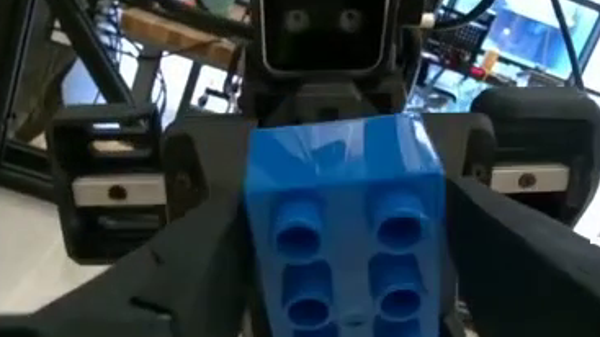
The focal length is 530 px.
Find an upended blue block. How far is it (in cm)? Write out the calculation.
Position in the image: (345, 198)
Edges: (259, 264), (440, 264)
Span in the image = 440 - 259 = 181 px
Physical span ≈ 3.3 cm
Depth = focal length × physical span / span in the image = 530 × 3.3 / 181 = 9.7 cm
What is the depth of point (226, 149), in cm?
16.0
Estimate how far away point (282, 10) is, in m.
0.19
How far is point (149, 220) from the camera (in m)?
0.20
